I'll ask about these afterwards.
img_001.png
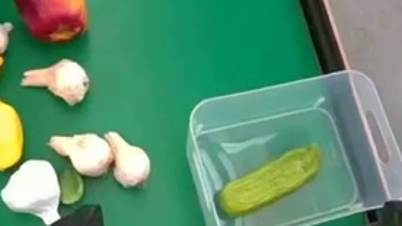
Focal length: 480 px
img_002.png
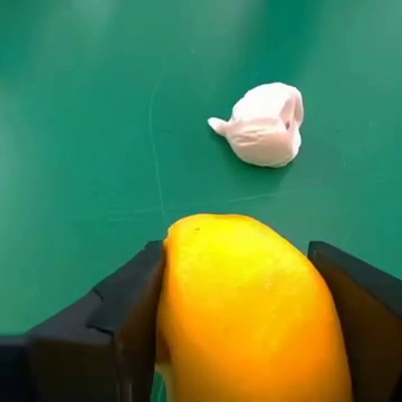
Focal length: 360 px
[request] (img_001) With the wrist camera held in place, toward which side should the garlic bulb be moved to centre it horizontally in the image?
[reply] right
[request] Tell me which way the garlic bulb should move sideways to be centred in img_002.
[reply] left
